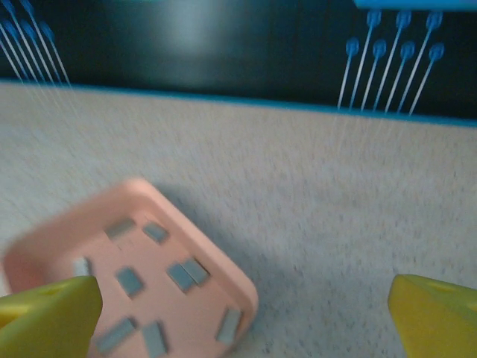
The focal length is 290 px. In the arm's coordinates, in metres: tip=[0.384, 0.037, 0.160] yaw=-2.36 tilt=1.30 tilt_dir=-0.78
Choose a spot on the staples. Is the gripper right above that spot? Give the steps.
Staples: at (130, 280)
Where the gripper would land: below the image
Offset right in the image ≈ -0.099 m
Offset up in the image ≈ 0.084 m
Image right, in the arm's axes = (cos(yaw), sin(yaw)) = (cos(-2.36), sin(-2.36)) = (-0.710, -0.704)
Image up, in the arm's axes = (-sin(yaw), cos(yaw)) = (0.704, -0.710)
Move = offset right × image right + offset up × image up = -0.099 × (-0.710, -0.704) + 0.084 × (0.704, -0.710) = (0.129, 0.010) m
New position = tip + move = (0.384, 0.037) + (0.129, 0.010) = (0.513, 0.047) m
Length of the move = √(0.129² + 0.010²) = 0.129 m
Lined up (within 0.02 m)? 0.129 ≥ 0.02, so no
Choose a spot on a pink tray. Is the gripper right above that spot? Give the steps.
Pink tray: at (68, 242)
Where the gripper would land: below the image
Offset right in the image ≈ -0.162 m
Offset up in the image ≈ 0.116 m
Image right, in the arm's axes = (cos(yaw), sin(yaw)) = (cos(-2.36), sin(-2.36)) = (-0.710, -0.704)
Image up, in the arm's axes = (-sin(yaw), cos(yaw)) = (0.704, -0.710)
Move = offset right × image right + offset up × image up = -0.162 × (-0.710, -0.704) + 0.116 × (0.704, -0.710) = (0.197, 0.032) m
New position = tip + move = (0.384, 0.037) + (0.197, 0.032) = (0.581, 0.069) m
Length of the move = √(0.197² + 0.032²) = 0.200 m
Lined up (within 0.02 m)? 0.200 ≥ 0.02, so no
